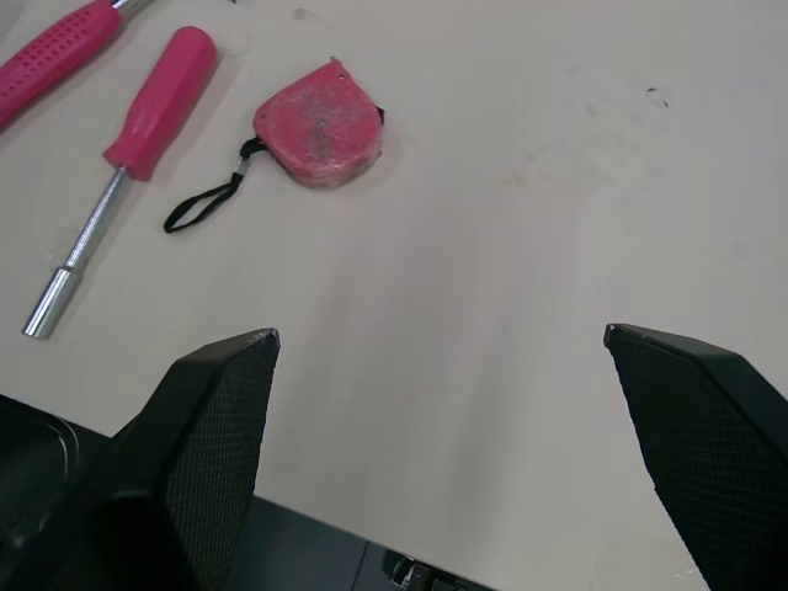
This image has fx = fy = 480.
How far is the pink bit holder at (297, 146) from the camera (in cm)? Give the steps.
Real span ~ 12.7 cm
Endpoints: (165, 231), (371, 100)
Span in pixels = sqrt((371 - 165)**2 + (231 - 100)**2) = 244 px
Distance = focal length * real span / span in pixels = 480 * 12.7 / 244 = 25.0 cm
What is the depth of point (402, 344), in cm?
23.6
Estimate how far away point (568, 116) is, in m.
0.283
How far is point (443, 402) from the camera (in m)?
0.229
